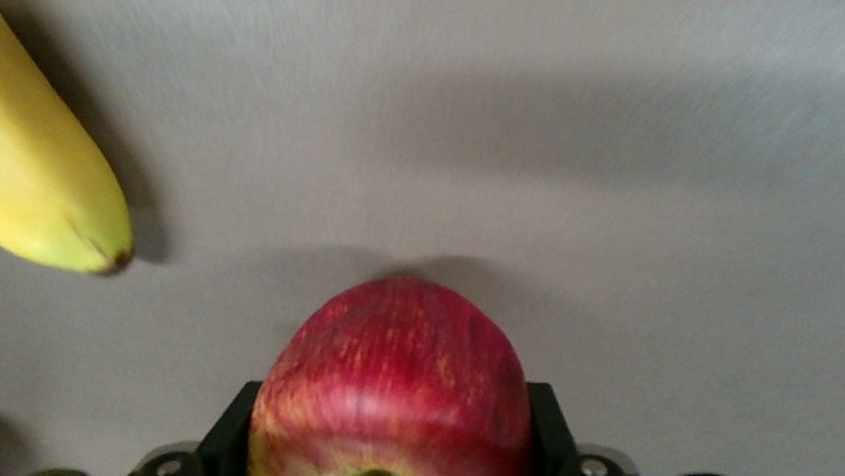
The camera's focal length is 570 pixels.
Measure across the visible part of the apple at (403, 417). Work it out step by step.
True span ≈ 6.2 cm
Edge pixels: (251, 417), (529, 417)
Span in the image = 529 - 251 = 278 px
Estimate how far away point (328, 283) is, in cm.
18.8
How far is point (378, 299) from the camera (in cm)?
15.1
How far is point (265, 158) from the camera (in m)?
0.178
